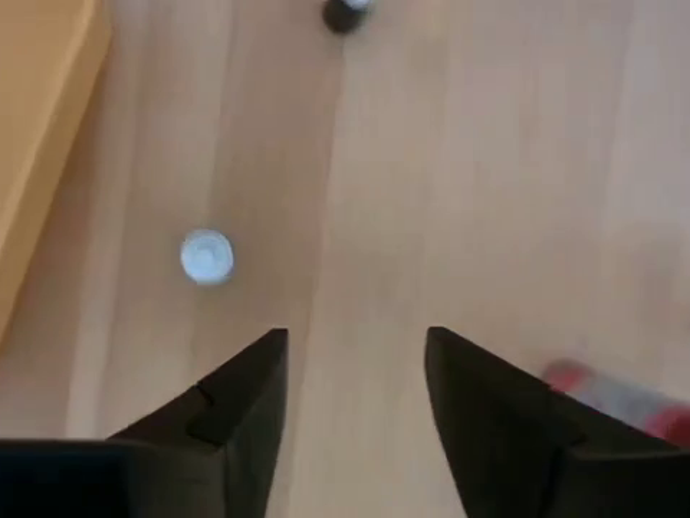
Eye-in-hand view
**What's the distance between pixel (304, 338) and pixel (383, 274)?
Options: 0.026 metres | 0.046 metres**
0.046 metres

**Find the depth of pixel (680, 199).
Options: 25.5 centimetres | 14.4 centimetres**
25.5 centimetres

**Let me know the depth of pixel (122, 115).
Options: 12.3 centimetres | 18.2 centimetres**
18.2 centimetres

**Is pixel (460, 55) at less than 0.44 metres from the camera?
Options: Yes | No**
Yes

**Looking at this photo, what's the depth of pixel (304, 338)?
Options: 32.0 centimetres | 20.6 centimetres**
20.6 centimetres

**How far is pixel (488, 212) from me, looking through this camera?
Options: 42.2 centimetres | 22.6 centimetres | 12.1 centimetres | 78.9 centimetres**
22.6 centimetres

